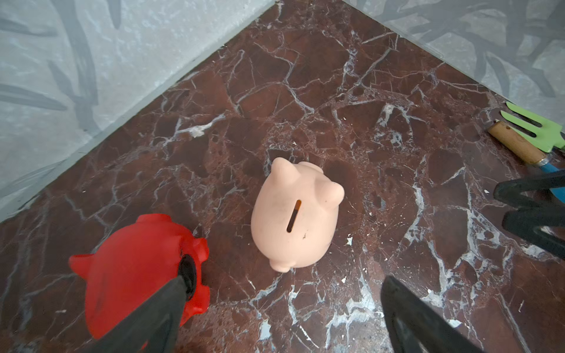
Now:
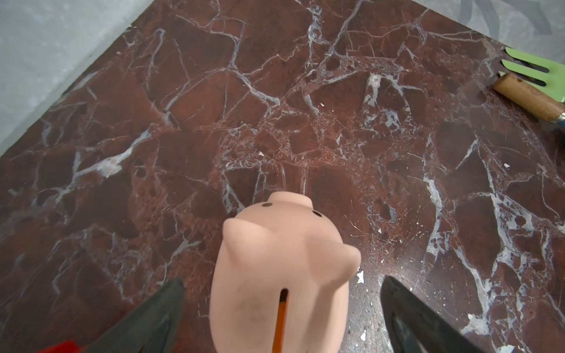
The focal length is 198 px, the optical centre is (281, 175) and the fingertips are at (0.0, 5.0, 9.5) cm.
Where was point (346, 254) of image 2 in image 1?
[338, 188]
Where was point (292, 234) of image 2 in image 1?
[308, 176]
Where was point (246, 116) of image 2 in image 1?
[289, 116]
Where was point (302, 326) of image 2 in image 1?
[305, 219]
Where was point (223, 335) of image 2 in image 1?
[262, 218]
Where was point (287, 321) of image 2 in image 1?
[297, 215]
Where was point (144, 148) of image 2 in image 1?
[219, 124]
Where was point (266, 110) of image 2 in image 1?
[303, 115]
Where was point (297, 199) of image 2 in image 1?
[314, 167]
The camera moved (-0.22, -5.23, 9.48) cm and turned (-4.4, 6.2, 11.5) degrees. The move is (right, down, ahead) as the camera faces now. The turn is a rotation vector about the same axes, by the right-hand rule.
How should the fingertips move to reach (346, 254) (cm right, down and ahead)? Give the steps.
Same point in image 1: (338, 188)
Lens distortion: small
Without the rotation = (338, 188) rotated by (4.4, -6.2, -11.5) degrees = (315, 164)
Disparity in y = 164 - 254 = -90 px
Pixels from centre = 164 - 175 = -11 px
Depth = (focal length * move down - pixels from centre * move ahead) / disparity = (198 * (-5.23) - (-11) * 9.48) / (-90) = (-1035.54 - (-104.28)) / (-90) = -931.26 / (-90) = 10.3 cm
Right of the camera: about 3.4 cm
Down from the camera: about 3.9 cm
Offset = (right, down, depth) - fingertips = (3.4, 3.9, 10.3) - (0.0, 5.0, 9.5) = (3.4, -1.1, 0.8) cm
If I closed now, would that point be between the fingertips? maybe
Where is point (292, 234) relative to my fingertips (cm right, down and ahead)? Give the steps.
Same point in image 1: (308, 176)
Lens distortion: small
Without the rotation = (308, 176) rotated by (4.4, -6.2, -11.5) degrees = (285, 158)
Disparity in y = 158 - 234 = -76 px
Pixels from centre = 158 - 175 = -17 px
Depth = (focal length * move down - pixels from centre * move ahead) / disparity = (198 * (-5.23) - (-17) * 9.48) / (-76) = (-1035.54 - (-161.16)) / (-76) = -874.38 / (-76) = 11.5 cm
Right of the camera: about 0.6 cm
Down from the camera: about 3.2 cm
Offset = (right, down, depth) - fingertips = (0.6, 3.2, 11.5) - (0.0, 5.0, 9.5) = (0.6, -1.8, 2.0) cm
If I closed now, would that point be between the fingertips? no
